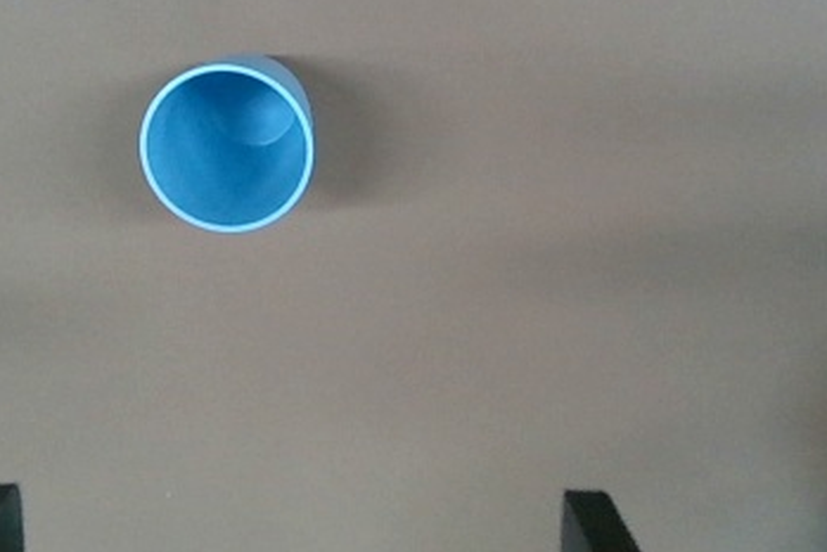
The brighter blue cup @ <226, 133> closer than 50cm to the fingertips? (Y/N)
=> Y
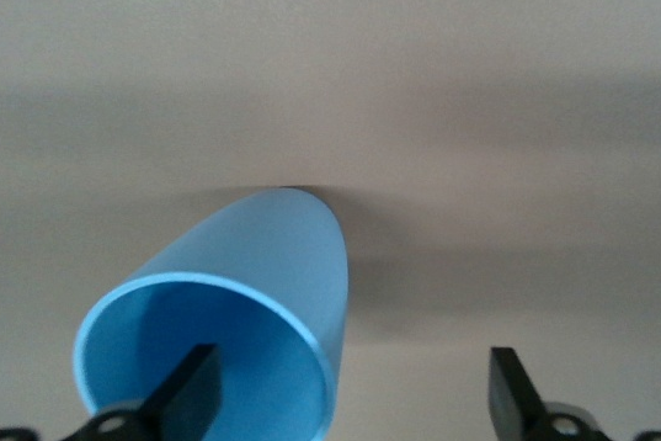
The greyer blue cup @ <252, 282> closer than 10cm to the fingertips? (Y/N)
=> Y
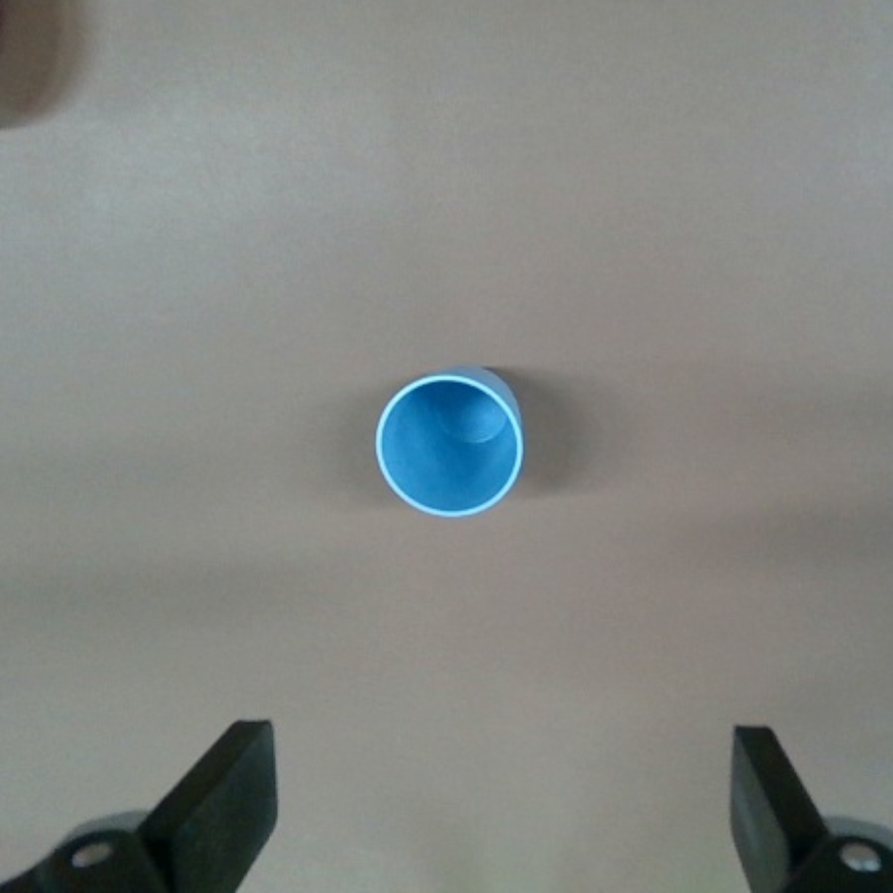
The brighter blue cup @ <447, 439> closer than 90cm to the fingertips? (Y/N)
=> Y
